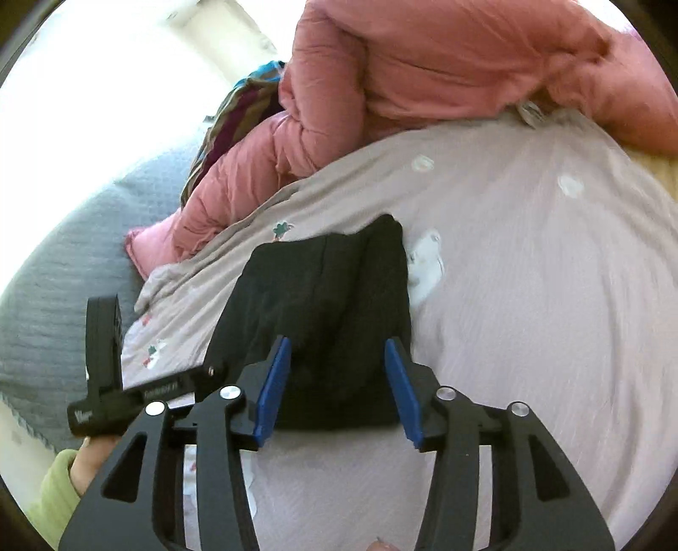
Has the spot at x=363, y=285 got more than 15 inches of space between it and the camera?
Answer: No
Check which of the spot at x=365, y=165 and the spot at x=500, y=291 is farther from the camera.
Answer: The spot at x=365, y=165 sits farther back.
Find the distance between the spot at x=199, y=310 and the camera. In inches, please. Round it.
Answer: 19 inches, roughly.
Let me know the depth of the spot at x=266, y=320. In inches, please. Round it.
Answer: 9 inches from the camera.
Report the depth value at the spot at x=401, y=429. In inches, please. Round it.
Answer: I'd say 6 inches.
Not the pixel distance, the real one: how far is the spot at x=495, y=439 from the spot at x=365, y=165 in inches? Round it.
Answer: Close to 19 inches.
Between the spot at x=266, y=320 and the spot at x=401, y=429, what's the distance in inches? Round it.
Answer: Just about 6 inches.
